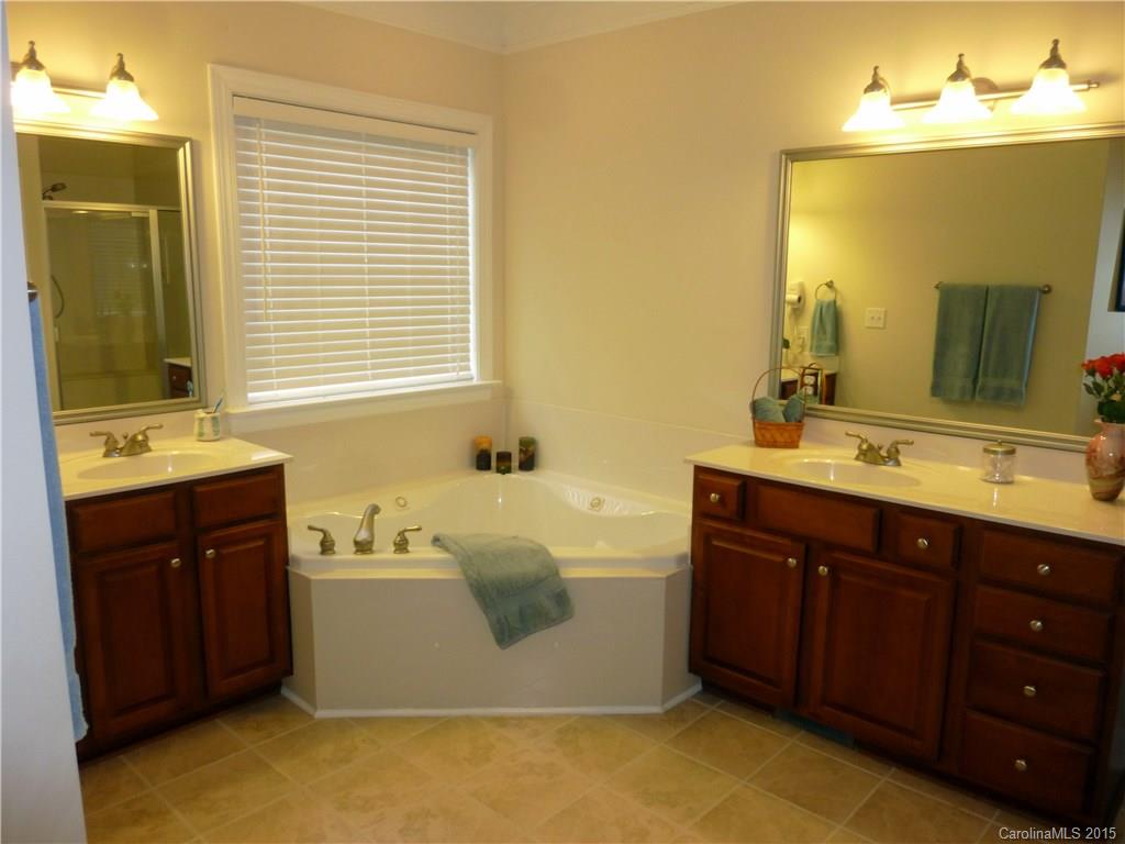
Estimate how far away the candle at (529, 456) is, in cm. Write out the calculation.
Edges: (528, 436), (526, 471)
Actual size ≈ 17.7 cm
Apparent size = √((528 - 526)² + (471 - 436)²) = 35 px
Focal length ≈ 810 px
Distance = focal length · actual size / apparent size = 810 · 17.7 / 35 = 409.6 cm
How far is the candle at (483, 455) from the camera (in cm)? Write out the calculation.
Edges: (483, 435), (483, 471)
Actual size ≈ 17.7 cm
Apparent size = 471 - 435 = 36 px
Distance = focal length · actual size / apparent size = 810 · 17.7 / 36 = 398.2 cm
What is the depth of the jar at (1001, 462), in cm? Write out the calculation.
Edges: (999, 441), (999, 484)
Actual size ≈ 13.1 cm
Apparent size = 484 - 441 = 43 px
Distance = focal length · actual size / apparent size = 810 · 13.1 / 43 = 246.8 cm
